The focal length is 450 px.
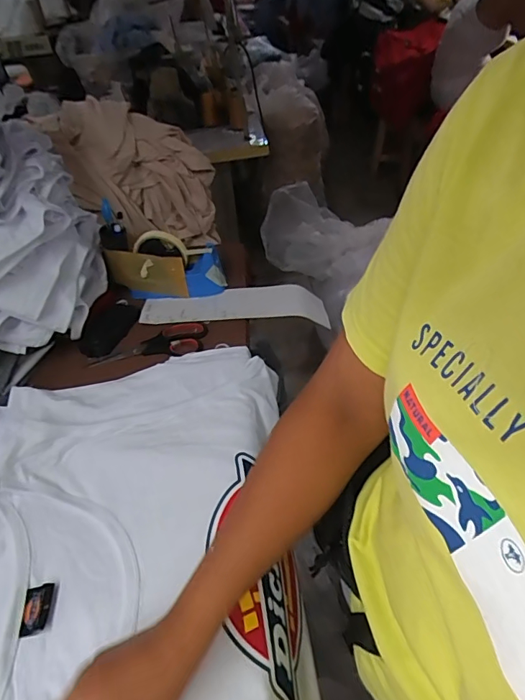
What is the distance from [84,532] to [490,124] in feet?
1.62

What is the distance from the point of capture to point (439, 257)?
234mm

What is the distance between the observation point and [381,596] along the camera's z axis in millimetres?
319

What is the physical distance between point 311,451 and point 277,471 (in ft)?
0.11

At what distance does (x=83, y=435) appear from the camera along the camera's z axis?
1.793 ft

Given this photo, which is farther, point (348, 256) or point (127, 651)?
point (348, 256)

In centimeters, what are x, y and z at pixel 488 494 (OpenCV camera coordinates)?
(10.2, 6.5, 20.1)

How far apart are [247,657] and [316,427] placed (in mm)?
210

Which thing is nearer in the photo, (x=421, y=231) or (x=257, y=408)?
(x=421, y=231)

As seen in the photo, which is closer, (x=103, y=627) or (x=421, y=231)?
(x=421, y=231)

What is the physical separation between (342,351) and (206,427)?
26.3 cm

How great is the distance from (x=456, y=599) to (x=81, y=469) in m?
0.43

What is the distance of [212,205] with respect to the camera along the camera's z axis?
98.1 centimetres

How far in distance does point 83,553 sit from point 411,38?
109.08 inches

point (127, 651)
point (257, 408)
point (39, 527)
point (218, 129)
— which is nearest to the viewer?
point (127, 651)

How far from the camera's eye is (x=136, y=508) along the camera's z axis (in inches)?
18.95

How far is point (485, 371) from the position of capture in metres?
0.20

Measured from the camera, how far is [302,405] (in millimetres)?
367

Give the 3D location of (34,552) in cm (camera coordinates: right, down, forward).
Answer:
(-23.6, 20.9, 46.0)

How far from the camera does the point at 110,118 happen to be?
81.6cm

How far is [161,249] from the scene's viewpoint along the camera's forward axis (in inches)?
28.85

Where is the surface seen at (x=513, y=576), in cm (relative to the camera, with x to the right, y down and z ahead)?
(10.4, 9.4, 18.4)

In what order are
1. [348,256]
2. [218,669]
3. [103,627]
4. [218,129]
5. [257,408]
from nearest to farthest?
[218,669]
[103,627]
[257,408]
[348,256]
[218,129]
